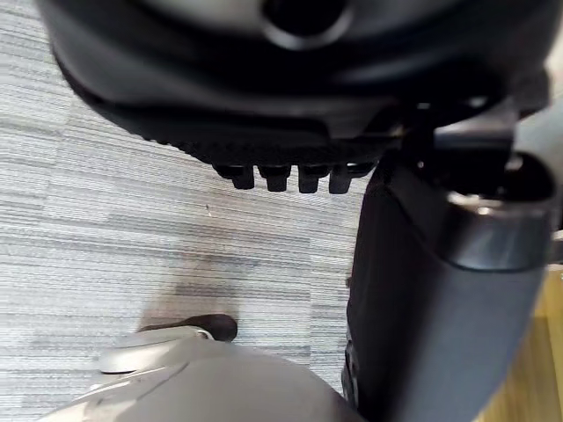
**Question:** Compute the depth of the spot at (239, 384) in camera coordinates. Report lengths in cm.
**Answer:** 7.5 cm

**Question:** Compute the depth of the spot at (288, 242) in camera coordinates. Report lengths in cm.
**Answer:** 63.4 cm

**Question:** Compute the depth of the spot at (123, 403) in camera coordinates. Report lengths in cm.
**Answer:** 8.6 cm

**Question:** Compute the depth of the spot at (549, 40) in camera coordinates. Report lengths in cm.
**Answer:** 3.5 cm

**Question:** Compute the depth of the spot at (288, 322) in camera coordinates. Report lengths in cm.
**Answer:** 59.7 cm

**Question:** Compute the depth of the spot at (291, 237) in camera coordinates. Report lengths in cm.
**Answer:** 63.8 cm

